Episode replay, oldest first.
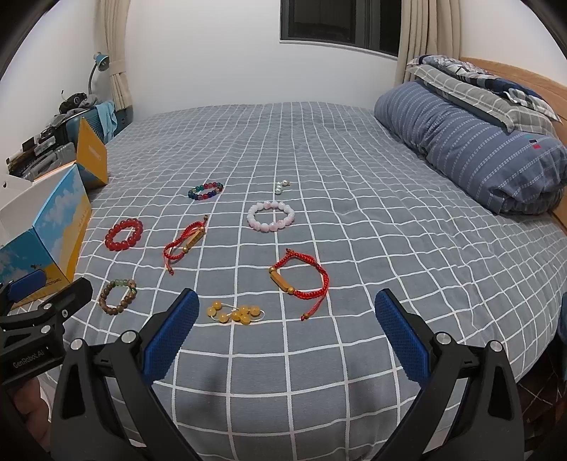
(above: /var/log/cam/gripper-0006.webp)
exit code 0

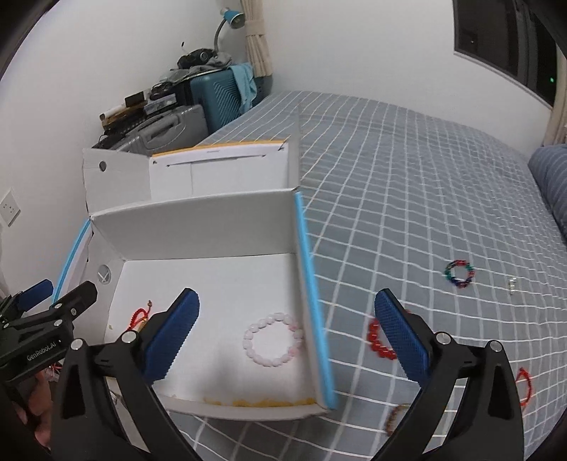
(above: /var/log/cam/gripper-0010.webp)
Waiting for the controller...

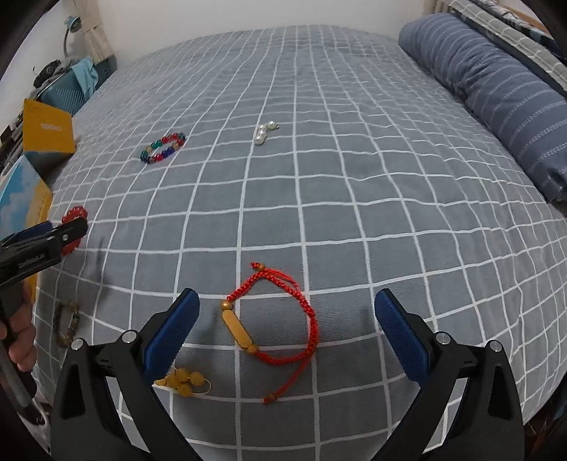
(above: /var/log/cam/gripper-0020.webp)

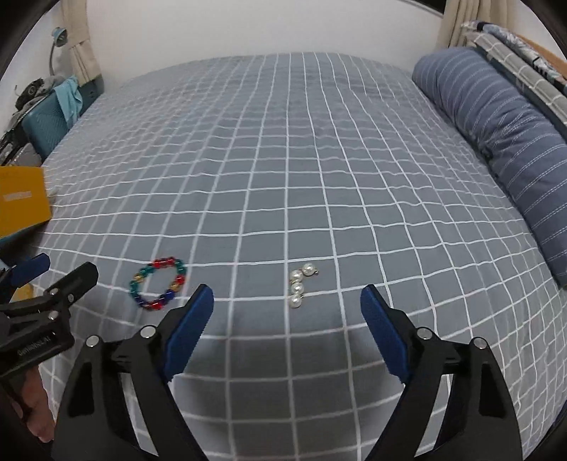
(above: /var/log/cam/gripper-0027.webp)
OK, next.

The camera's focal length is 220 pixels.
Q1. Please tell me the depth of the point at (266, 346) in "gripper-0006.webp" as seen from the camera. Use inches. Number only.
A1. 6.8

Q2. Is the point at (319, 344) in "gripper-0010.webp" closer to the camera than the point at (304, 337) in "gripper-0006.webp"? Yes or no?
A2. yes

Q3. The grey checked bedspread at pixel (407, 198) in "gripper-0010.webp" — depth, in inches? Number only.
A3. 17.4

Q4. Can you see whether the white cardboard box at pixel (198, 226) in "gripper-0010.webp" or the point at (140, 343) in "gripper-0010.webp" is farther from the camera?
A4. white cardboard box at pixel (198, 226) in "gripper-0010.webp"

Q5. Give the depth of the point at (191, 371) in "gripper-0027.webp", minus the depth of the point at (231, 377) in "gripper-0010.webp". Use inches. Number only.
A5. -2.8

